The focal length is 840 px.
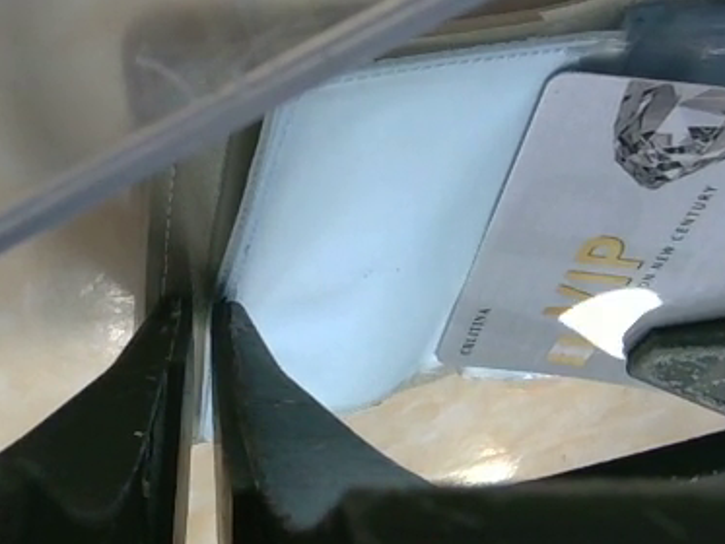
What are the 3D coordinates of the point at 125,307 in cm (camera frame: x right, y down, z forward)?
(-4.2, 0.6, 14.4)

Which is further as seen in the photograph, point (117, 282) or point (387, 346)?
point (387, 346)

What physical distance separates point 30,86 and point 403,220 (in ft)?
0.239

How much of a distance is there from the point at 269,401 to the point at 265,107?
0.046m

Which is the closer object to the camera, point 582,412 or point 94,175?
point 94,175

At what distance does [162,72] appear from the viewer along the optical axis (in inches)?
4.37

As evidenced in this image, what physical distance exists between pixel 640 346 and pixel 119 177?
119 mm

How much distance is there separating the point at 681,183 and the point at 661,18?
3.0 centimetres

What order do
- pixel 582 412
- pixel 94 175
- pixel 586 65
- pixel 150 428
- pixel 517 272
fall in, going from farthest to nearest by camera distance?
pixel 582 412 > pixel 517 272 > pixel 586 65 > pixel 94 175 > pixel 150 428

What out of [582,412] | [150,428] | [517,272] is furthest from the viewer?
[582,412]

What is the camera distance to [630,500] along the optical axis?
0.036m

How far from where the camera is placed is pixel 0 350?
13.8 centimetres

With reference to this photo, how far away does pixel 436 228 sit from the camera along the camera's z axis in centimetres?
15.9

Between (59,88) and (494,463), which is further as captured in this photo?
(494,463)

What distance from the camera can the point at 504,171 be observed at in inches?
6.03

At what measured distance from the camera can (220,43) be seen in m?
0.112

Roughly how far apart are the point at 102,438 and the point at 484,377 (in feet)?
0.503

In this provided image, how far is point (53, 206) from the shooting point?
0.391 feet

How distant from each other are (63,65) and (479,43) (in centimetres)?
6.2

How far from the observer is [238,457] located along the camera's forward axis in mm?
80

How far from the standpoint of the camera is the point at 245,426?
0.288ft

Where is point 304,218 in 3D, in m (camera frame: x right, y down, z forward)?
(-0.010, -0.009, 0.143)

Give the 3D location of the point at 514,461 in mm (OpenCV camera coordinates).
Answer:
(46, 60, 286)
